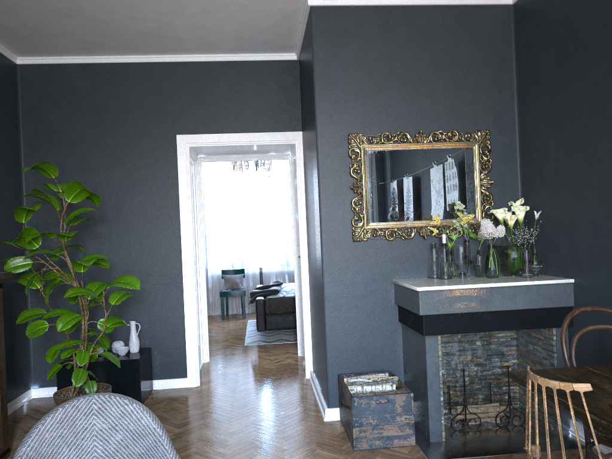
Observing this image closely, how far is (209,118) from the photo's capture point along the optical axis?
4.83 metres

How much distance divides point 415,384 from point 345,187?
1434 mm

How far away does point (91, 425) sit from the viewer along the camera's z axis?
1.74 metres

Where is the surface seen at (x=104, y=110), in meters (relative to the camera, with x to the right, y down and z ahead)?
(-1.80, -1.14, 4.75)

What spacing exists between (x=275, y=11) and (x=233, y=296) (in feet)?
18.2

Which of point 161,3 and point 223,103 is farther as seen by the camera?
point 223,103

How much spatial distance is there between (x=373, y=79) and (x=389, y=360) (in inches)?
79.7

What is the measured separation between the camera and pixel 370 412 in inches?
126

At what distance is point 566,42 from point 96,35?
346cm

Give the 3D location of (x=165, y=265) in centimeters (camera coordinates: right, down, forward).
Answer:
(-127, 25, 480)

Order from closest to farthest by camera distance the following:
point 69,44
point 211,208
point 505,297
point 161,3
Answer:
1. point 505,297
2. point 161,3
3. point 69,44
4. point 211,208

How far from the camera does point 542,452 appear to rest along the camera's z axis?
307 cm

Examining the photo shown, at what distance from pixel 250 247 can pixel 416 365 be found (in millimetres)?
6156

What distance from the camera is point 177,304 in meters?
4.80

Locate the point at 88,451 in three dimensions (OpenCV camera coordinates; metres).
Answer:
(-0.71, 0.69, 1.72)

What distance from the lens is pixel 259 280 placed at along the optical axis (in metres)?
9.42

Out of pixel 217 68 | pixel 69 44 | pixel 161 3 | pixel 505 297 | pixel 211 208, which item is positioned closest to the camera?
pixel 505 297

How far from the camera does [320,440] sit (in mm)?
3401

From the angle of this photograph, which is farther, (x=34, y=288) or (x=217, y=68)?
(x=217, y=68)

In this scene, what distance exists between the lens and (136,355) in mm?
4398

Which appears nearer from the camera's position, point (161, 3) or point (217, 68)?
point (161, 3)

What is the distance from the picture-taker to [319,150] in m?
3.77

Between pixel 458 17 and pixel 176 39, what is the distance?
2262mm
